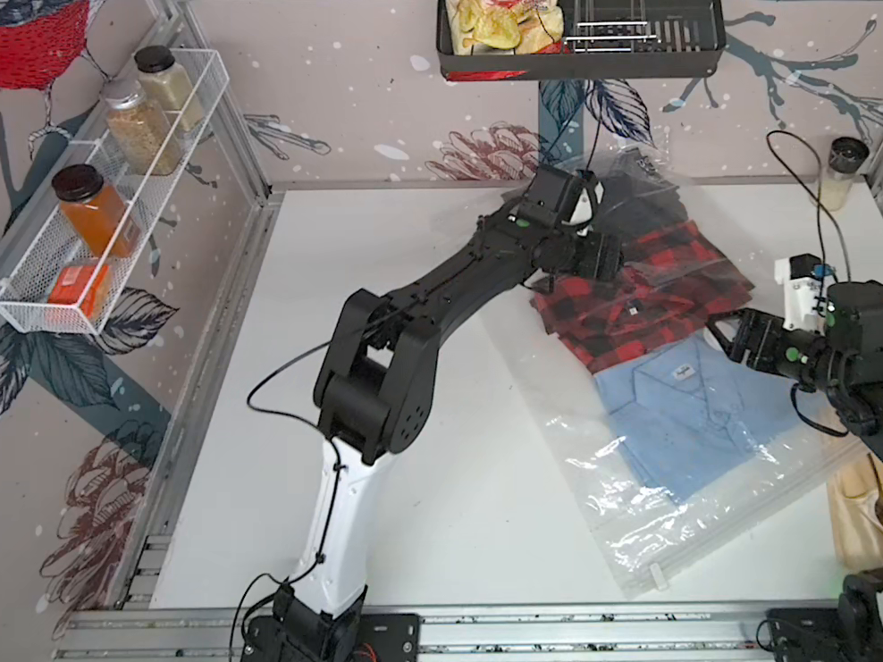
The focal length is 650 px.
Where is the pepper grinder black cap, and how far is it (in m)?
(846, 155), 1.116 m
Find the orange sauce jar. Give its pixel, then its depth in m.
(90, 205), 0.672 m
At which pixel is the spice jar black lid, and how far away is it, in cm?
(152, 59), 81.7 cm
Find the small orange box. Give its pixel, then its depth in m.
(73, 286), 0.684 m
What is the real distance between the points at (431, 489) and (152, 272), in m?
0.523
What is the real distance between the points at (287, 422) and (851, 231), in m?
0.999
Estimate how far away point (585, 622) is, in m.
0.778
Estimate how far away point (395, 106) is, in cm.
115.9
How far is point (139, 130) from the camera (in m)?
0.764
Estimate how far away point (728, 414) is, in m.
0.912
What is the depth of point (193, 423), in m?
0.957
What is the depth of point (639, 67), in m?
0.928
